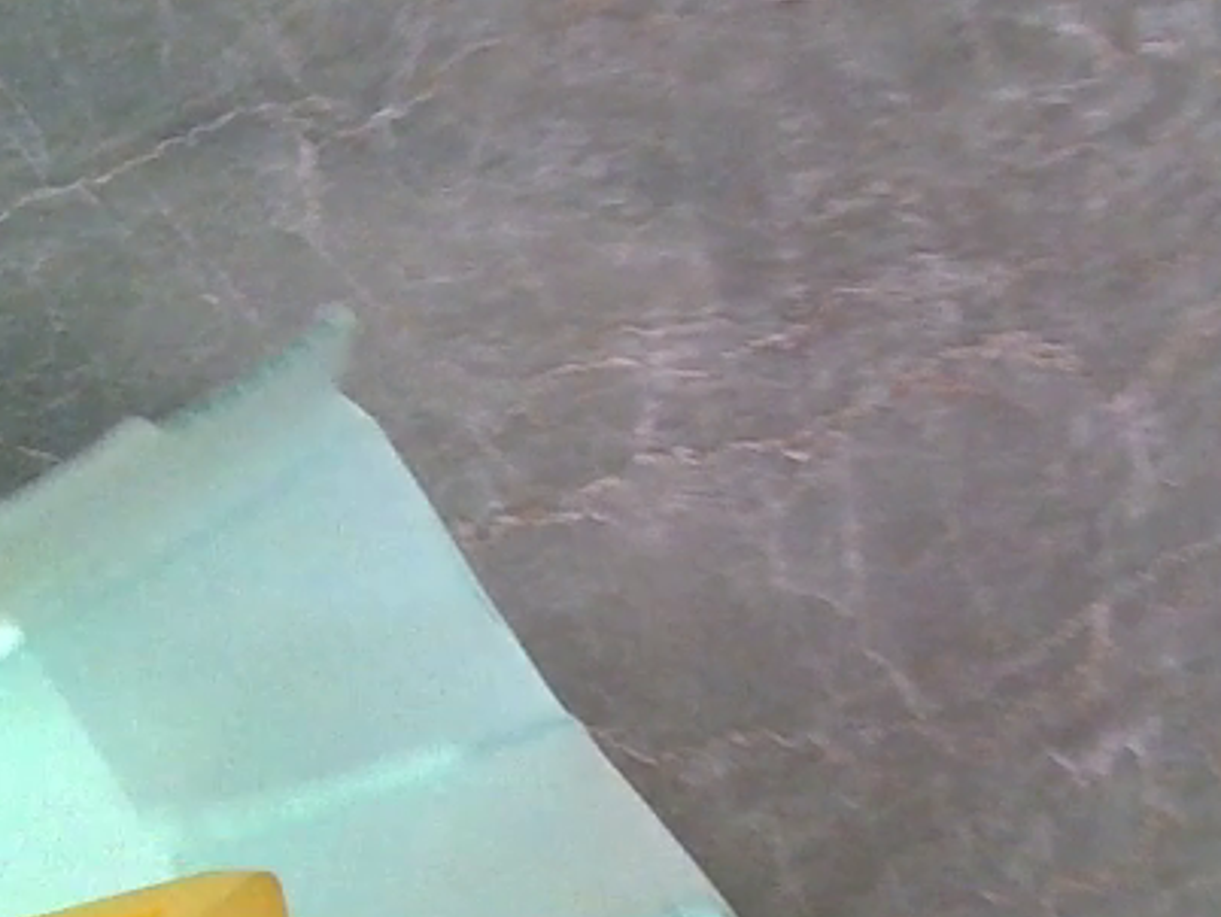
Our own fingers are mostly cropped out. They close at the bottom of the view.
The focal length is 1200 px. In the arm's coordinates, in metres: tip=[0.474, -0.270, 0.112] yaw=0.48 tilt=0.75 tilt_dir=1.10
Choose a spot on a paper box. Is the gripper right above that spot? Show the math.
Paper box: at (253, 699)
Spot straight below the gripper: (383, 684)
Offset right in the picture ≈ -0.023 m
Offset up in the picture ≈ 0.005 m
Picture right, in the arm's axes = (cos(yaw), sin(yaw)) = (cos(0.48), sin(0.48)) = (0.887, 0.462)
Picture up, in the arm's axes = (-sin(yaw), cos(yaw)) = (-0.462, 0.887)
Move = offset right × picture right + offset up × picture up = -0.023 × (0.887, 0.462) + 0.005 × (-0.462, 0.887) = (-0.023, -0.006) m
New position = tip + move = (0.474, -0.270) + (-0.023, -0.006) = (0.451, -0.276) m
Length of the move = √((-0.023)² + (-0.006)²) = 0.024 m
Lined up (within 0.02 m)? 0.024 ≥ 0.02, so no
